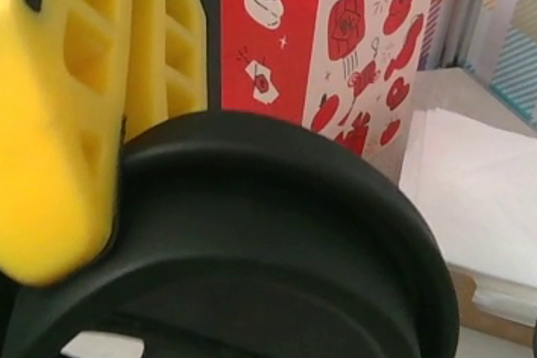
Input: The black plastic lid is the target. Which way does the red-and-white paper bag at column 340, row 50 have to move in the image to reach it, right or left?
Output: Left.
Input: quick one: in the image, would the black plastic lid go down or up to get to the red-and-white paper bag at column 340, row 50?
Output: Up.
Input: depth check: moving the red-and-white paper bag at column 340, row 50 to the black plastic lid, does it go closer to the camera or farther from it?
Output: Closer.
